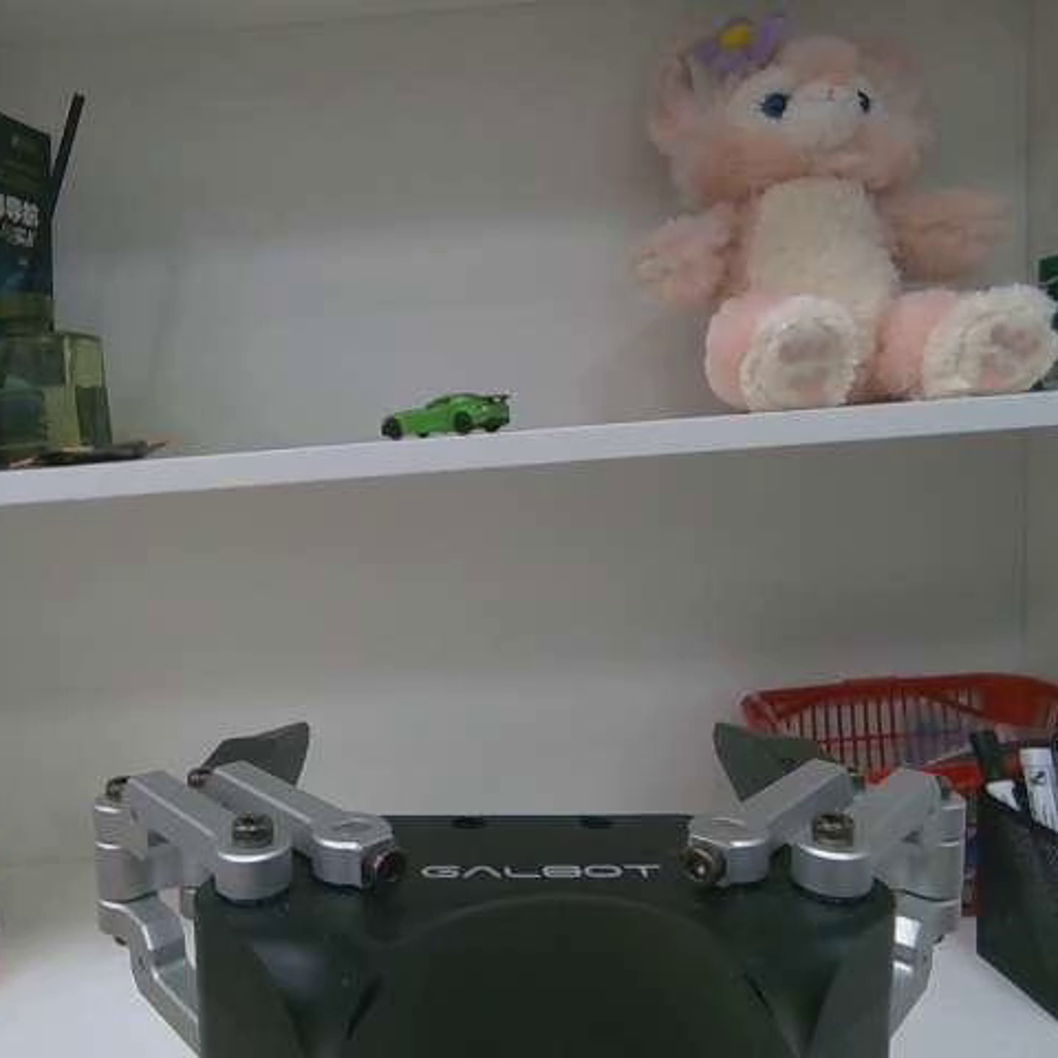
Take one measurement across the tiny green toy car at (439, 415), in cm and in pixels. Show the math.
Real size ~ 7.8 cm
Edges: (383, 421), (508, 409)
Size in the image = sqrt((508 - 383)**2 + (421 - 409)**2) = 126 px
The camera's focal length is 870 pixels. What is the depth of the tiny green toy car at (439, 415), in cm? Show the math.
Depth = focal length * real size / size in the image = 870 * 7.8 / 126 = 53.9 cm
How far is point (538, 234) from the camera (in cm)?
68.1
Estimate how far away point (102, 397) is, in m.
0.61
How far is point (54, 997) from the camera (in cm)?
57.0
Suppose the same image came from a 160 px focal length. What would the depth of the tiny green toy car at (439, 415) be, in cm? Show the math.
Depth = focal length * real size / size in the image = 160 * 7.8 / 126 = 9.9 cm
